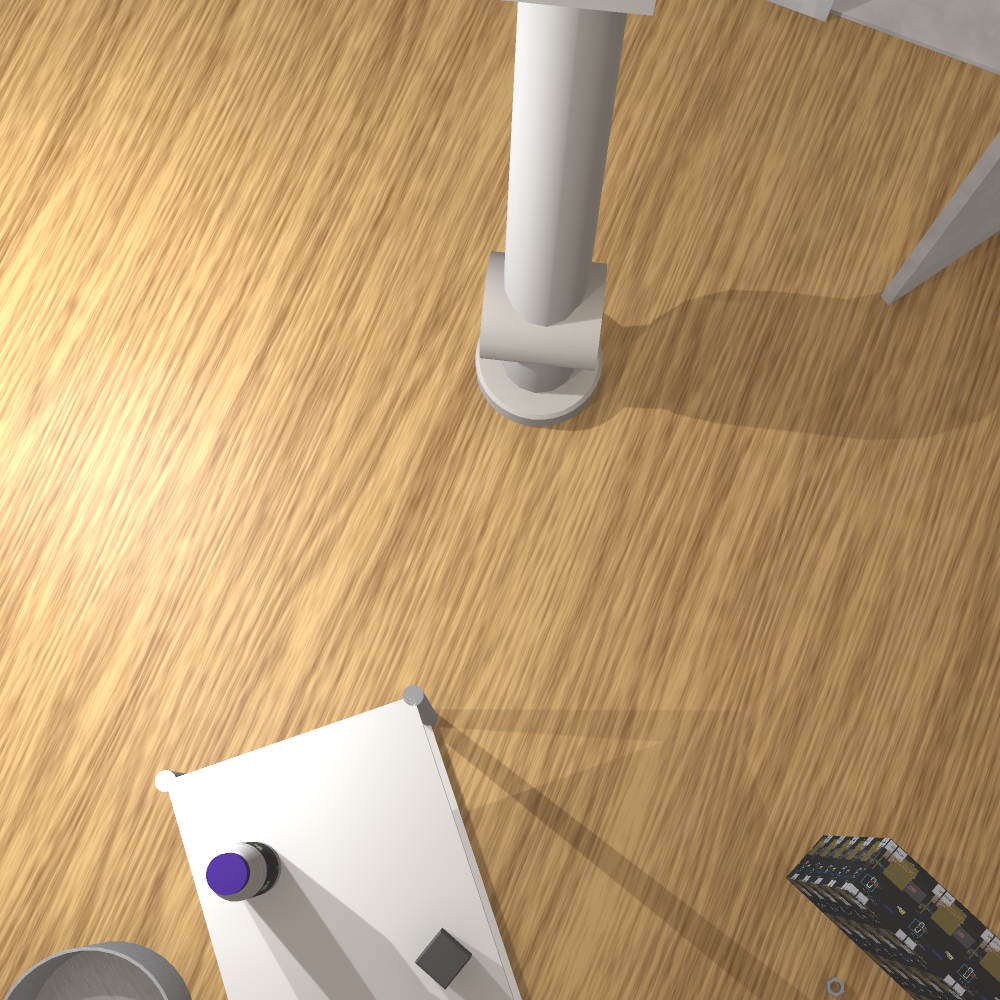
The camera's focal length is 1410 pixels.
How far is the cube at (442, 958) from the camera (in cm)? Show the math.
Real size ≈ 3.4 cm
Edge pixels: (429, 975), (457, 941)
Size in the image = √((457 - 429)² + (975 - 941)²) = 44 px
Distance from the camera = focal length · real size / size in the image = 1410 · 3.4 / 44 = 109.0 cm
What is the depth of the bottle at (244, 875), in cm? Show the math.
Real size ≈ 4.1 cm
Edge pixels: (235, 843), (251, 897)
Size in the image = √((251 - 235)² + (897 - 843)²) = 56 px
Distance from the camera = focal length · real size / size in the image = 1410 · 4.1 / 56 = 103.2 cm
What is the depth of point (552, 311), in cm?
128.4
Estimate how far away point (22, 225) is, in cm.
155.6
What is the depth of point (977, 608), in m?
1.461
